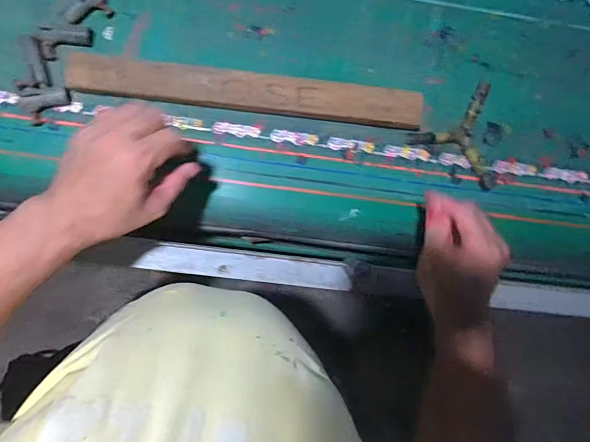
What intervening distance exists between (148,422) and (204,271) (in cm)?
28.8

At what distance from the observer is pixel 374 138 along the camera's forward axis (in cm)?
55.2

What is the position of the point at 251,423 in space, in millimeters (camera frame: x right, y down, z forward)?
(-30, 135, 271)

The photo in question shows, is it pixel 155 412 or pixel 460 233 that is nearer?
pixel 155 412

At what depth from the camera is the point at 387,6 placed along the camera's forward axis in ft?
1.827

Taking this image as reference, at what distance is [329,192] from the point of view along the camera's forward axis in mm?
556

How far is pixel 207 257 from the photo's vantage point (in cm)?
52.6

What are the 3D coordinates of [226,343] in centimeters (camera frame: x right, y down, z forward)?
(-5.8, 10.2, 33.7)

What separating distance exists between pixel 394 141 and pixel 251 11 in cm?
25.3

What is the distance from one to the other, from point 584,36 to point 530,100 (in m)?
0.116

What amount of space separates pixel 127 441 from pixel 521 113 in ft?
1.973

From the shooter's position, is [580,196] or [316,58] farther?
[580,196]

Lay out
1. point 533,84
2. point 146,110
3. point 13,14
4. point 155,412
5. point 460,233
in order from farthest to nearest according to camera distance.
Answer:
point 533,84 → point 13,14 → point 460,233 → point 146,110 → point 155,412

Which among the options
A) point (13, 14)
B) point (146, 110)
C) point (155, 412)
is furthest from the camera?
point (13, 14)

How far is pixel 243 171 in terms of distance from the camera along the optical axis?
53.4 cm

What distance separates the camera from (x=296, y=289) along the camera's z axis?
0.546m

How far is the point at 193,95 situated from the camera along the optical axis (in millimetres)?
491

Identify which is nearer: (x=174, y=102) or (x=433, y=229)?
(x=433, y=229)

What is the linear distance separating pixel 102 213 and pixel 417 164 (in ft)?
1.331

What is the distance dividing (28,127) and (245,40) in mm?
293

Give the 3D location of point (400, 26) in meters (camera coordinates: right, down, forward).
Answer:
(0.141, -0.262, 0.565)

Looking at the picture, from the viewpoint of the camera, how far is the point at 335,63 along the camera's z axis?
559mm

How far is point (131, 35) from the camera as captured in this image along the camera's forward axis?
0.505 meters
